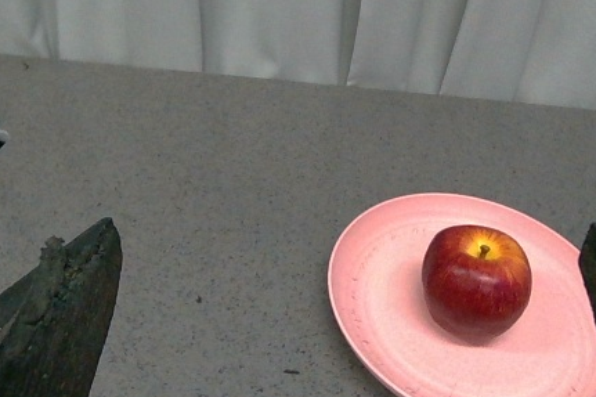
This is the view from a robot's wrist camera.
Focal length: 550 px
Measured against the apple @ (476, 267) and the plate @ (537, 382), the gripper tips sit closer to the apple.
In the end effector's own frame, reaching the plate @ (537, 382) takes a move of 164 mm right, 282 mm down and 174 mm forward.
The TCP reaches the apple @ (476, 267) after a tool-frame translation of 117 mm right, 205 mm down and 210 mm forward.
